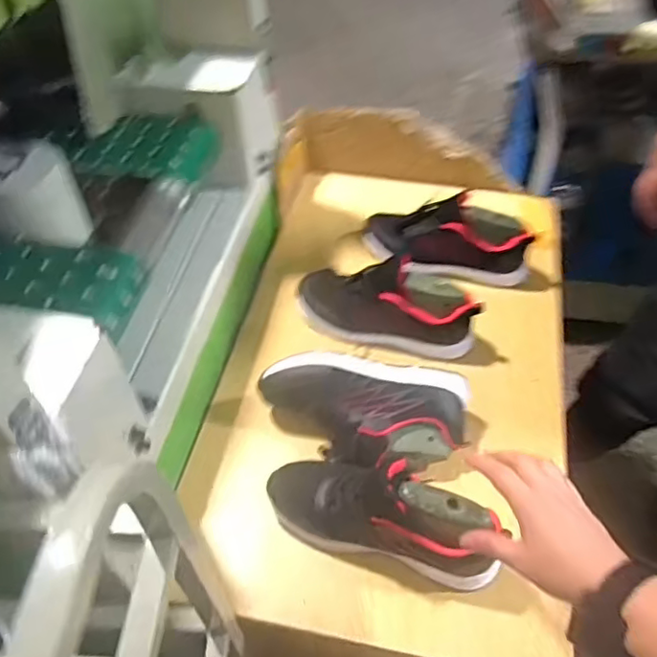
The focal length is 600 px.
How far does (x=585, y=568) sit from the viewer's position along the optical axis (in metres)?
0.466

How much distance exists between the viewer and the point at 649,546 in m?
1.386

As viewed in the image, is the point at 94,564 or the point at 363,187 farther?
the point at 363,187

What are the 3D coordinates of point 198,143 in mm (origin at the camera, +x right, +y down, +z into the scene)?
(-179, -256, 830)

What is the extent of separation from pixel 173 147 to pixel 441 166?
0.531 metres

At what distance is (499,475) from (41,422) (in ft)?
1.266

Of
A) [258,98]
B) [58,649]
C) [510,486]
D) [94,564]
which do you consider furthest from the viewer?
[258,98]

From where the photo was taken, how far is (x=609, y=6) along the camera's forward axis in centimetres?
105.9

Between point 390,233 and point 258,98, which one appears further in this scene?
point 390,233

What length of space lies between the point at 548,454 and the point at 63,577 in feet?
2.185

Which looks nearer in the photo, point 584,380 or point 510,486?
point 510,486

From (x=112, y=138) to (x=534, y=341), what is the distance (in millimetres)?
669

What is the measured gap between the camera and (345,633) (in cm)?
64.3

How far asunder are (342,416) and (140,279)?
0.292 metres

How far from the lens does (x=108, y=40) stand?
2.760ft

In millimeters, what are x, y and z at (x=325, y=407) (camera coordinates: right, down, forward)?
(-4, 101, 768)

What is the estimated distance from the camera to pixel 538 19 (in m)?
1.144

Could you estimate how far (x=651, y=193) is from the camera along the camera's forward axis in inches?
35.74

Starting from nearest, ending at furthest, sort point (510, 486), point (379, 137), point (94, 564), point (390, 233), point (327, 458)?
point (94, 564)
point (510, 486)
point (327, 458)
point (390, 233)
point (379, 137)

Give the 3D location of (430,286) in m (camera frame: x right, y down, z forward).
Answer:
(0.143, -0.058, 0.844)

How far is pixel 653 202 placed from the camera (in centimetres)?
91.0

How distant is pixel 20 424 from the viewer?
44.4cm

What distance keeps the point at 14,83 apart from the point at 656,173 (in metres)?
0.969
